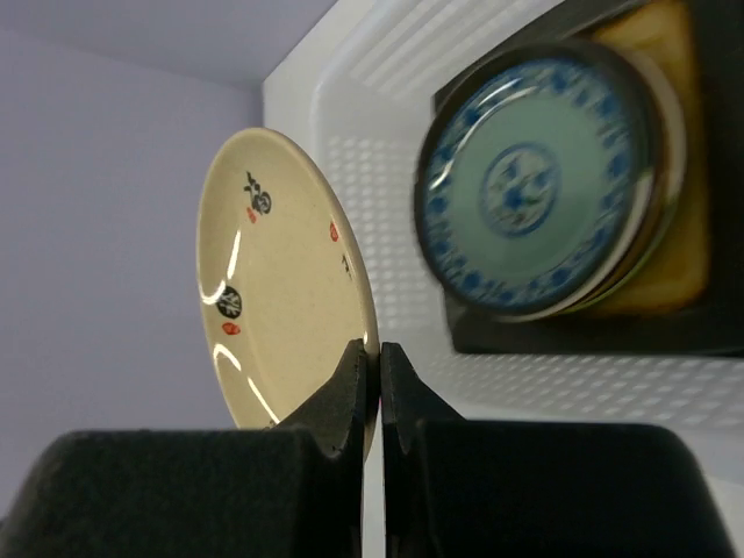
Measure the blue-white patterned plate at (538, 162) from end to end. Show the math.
Real size ≈ 14.5 cm
Edges: (477, 305), (595, 44)
Size in the image = √((595 − 477)² + (305 − 44)²) = 286 px
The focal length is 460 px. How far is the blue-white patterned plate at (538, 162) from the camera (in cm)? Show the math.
Distance = focal length × real size ÷ size in the image = 460 × 14.5 ÷ 286 = 23.3 cm
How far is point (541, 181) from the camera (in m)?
0.246
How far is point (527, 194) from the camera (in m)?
0.254
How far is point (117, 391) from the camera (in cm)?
65.3
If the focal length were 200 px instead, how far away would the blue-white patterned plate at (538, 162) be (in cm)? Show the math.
Distance = focal length × real size ÷ size in the image = 200 × 14.5 ÷ 286 = 10.1 cm
